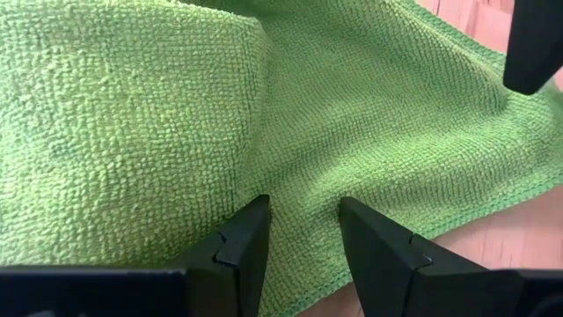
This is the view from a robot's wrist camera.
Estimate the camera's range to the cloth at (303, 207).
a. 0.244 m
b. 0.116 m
b. 0.116 m

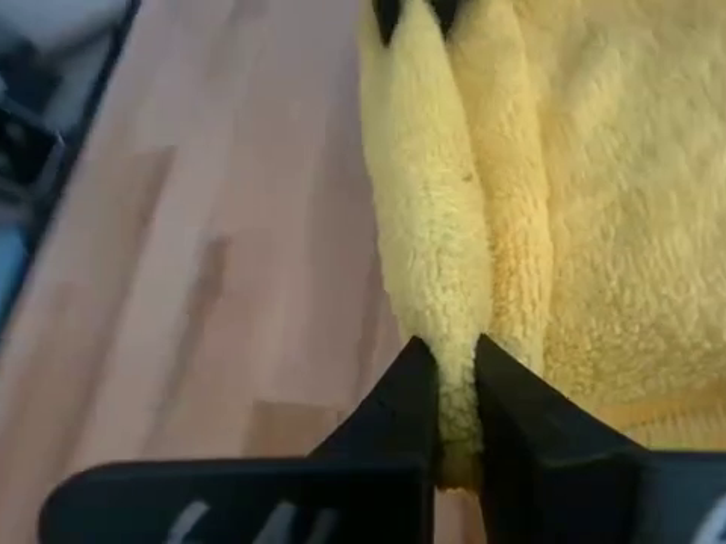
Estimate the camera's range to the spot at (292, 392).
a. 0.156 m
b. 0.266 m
a. 0.156 m

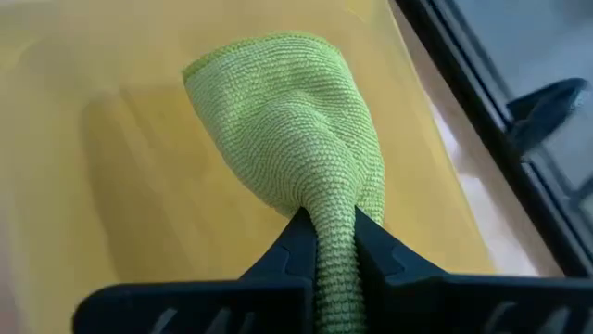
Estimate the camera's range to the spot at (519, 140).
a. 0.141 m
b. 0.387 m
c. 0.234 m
c. 0.234 m

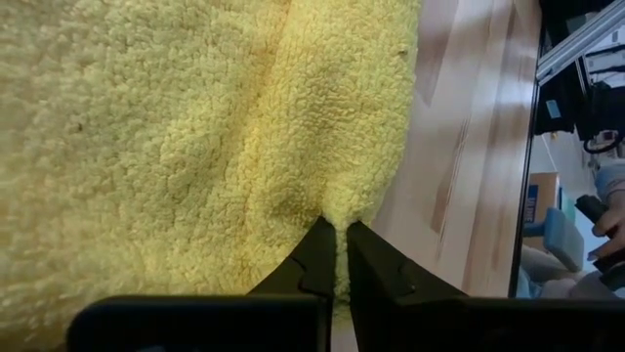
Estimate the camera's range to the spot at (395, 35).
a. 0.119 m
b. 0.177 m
a. 0.119 m

